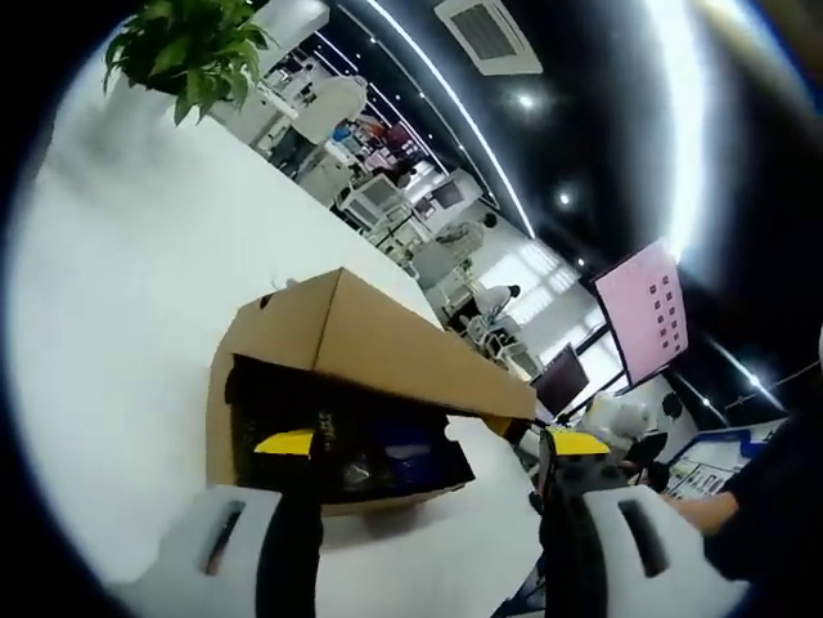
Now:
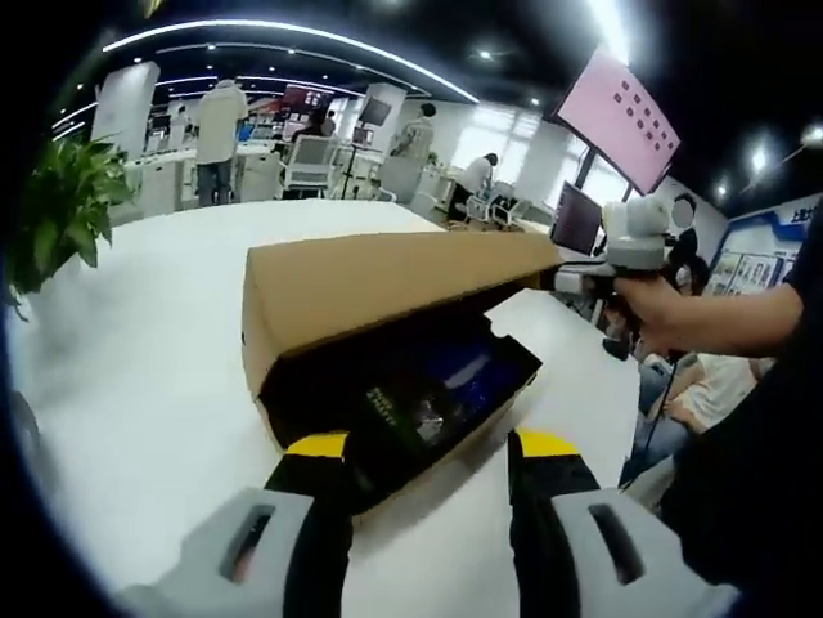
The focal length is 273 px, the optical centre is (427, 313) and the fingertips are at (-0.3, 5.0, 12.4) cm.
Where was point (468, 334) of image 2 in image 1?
[425, 423]
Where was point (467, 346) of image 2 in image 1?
[418, 432]
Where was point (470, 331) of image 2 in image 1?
[426, 420]
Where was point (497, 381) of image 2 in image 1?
[428, 473]
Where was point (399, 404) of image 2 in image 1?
[339, 439]
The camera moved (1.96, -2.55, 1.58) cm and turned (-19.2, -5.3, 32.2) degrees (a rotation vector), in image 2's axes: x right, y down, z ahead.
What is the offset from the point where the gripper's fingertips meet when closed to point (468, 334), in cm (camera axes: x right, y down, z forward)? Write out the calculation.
Same point in image 1: (425, 423)
Lens distortion: too large to triangulate
Estimated depth ~ 36.6 cm
Right of the camera = (x - centre x) * depth / focal length = (468 - 427) * 36.6 / 273 = 5.5 cm
Down from the camera = (y - centre y) * depth / focal length = (334 - 313) * 36.6 / 273 = 2.8 cm
From the fingertips = (right, down, depth) - fingertips = (5.5, 2.8, 36.6) - (-0.3, 5.0, 12.4) = (5.8, -2.2, 24.2) cm
Would closing now pinch that exact spot? no
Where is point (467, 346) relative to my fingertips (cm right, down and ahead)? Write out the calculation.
Same point in image 1: (418, 432)
Lens distortion: too large to triangulate
Estimated depth ~ 34.3 cm
Right of the camera = (x - centre x) * depth / focal length = (467 - 427) * 34.3 / 273 = 5.0 cm
Down from the camera = (y - centre y) * depth / focal length = (346 - 313) * 34.3 / 273 = 4.1 cm
From the fingertips = (right, down, depth) - fingertips = (5.0, 4.1, 34.3) - (-0.3, 5.0, 12.4) = (5.3, -0.9, 21.9) cm
Would closing now pinch that exact spot? no
